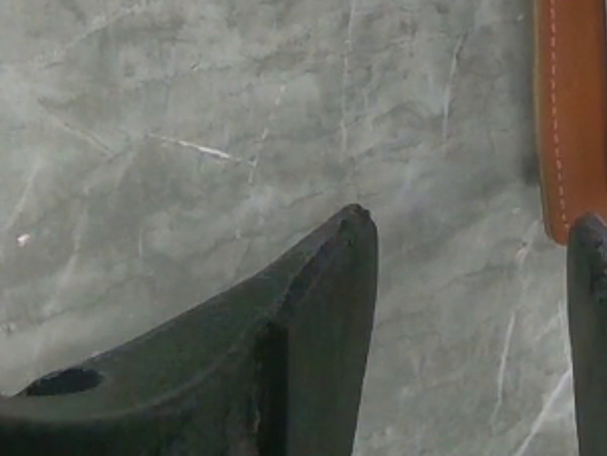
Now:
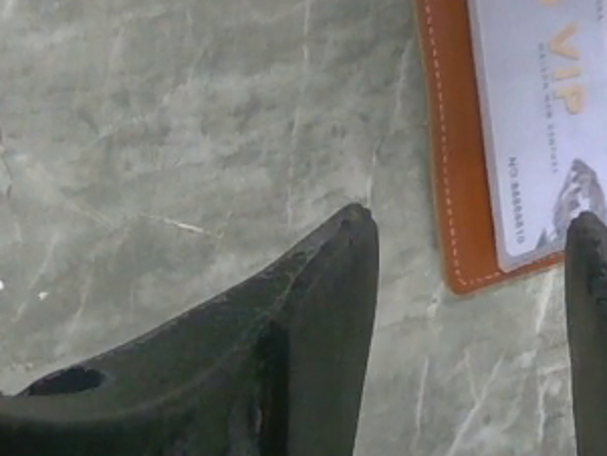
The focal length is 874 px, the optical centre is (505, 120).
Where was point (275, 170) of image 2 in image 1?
[325, 77]
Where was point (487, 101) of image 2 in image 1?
out of view
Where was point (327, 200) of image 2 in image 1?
[393, 118]
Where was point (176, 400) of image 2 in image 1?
on the gripper
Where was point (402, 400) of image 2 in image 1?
[481, 364]
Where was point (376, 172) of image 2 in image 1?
[455, 82]
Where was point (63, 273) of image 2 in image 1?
[49, 210]
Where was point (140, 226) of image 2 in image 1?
[148, 151]
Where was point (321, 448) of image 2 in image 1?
on the gripper
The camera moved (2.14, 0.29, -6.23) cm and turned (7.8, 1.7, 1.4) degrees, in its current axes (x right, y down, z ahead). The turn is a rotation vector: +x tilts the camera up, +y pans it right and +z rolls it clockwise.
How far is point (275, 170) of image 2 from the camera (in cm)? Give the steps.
Same point in image 1: (325, 77)
Lens distortion: small
With the camera's turn undone = (325, 77) rotated by (-7.8, -1.7, -1.4) degrees = (298, 201)
Parallax in y = 201 - 170 = 31 px
Pixels from centre = 201 - 120 = 81 px
Depth = (focal length · move down - pixels from centre · move ahead) / parallax = (874 · 0.29 - 81 · (-6.23)) / 31 = (253.46 - (-504.63)) / 31 = 758.09 / 31 = 24.5 cm
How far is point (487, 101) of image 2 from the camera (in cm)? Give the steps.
Same point in image 1: out of view, so can't triangulate
Estimated depth ≈ 24.0 cm
